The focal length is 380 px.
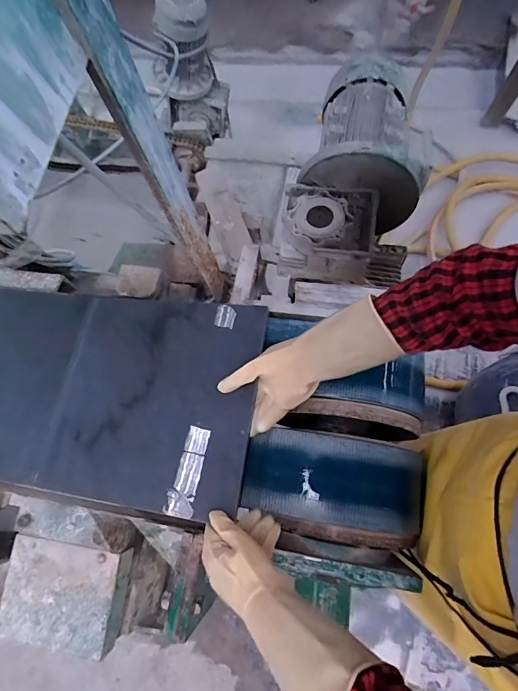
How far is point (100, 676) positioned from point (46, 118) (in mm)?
1465

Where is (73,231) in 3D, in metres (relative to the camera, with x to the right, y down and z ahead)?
(-0.789, -0.486, 1.622)

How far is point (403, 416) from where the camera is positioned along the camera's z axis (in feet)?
1.882

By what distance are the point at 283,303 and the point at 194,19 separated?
897mm

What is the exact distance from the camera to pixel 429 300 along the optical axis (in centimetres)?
39.1

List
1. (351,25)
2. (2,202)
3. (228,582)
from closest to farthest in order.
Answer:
(2,202) → (228,582) → (351,25)

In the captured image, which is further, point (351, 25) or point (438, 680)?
point (351, 25)

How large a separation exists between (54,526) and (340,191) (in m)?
0.930

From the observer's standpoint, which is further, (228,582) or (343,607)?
(343,607)

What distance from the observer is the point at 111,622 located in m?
0.838

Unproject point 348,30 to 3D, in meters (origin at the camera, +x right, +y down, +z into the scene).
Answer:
(0.530, -1.870, 2.261)

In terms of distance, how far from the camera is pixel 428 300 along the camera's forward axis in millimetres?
391

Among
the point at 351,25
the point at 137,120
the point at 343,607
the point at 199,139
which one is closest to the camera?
the point at 137,120

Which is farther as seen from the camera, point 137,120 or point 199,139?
point 199,139

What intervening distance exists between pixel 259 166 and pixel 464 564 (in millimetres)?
1032

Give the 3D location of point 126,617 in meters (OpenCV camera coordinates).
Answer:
(-0.324, 0.664, 0.931)

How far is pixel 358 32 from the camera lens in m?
2.227

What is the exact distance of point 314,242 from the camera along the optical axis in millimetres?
562

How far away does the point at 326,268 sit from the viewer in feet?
1.952

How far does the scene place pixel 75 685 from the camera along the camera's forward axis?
113.3 centimetres

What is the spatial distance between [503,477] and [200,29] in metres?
1.259

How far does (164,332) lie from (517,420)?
48.5 centimetres

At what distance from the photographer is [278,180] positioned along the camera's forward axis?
3.490 ft
